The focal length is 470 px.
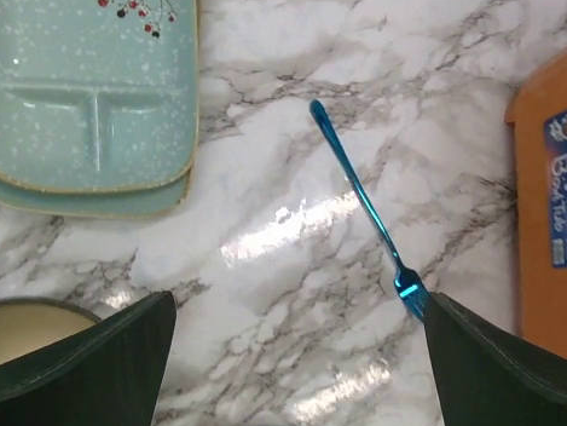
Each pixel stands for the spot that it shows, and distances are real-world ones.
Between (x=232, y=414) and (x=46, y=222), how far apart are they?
0.19m

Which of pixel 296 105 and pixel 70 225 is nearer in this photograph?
pixel 70 225

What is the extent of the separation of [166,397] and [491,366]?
11.49 inches

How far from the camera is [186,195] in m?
0.36

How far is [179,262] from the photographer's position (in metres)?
0.35

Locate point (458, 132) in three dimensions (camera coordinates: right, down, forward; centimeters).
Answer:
(16.0, -7.3, 42.6)

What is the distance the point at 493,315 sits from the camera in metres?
0.40

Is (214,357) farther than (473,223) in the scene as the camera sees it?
No

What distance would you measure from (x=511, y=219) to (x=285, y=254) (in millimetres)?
219

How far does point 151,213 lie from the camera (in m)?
0.33

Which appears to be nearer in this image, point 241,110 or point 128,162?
point 128,162

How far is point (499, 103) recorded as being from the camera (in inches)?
17.44

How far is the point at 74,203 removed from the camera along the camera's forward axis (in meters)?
0.32

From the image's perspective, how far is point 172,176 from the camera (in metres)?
0.33

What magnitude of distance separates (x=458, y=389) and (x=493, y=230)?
1.126 ft

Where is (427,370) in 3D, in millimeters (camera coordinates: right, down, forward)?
(120, 132, 381)

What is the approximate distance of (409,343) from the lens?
1.250 feet

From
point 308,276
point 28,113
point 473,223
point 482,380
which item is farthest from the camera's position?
point 473,223

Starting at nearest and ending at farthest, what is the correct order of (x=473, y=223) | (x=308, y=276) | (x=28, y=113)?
1. (x=28, y=113)
2. (x=308, y=276)
3. (x=473, y=223)

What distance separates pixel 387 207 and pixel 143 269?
0.20m

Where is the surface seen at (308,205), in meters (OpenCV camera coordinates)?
(0.021, -0.006, 0.381)

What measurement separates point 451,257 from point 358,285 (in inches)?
3.61

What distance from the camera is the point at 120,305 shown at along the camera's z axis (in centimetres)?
33.7
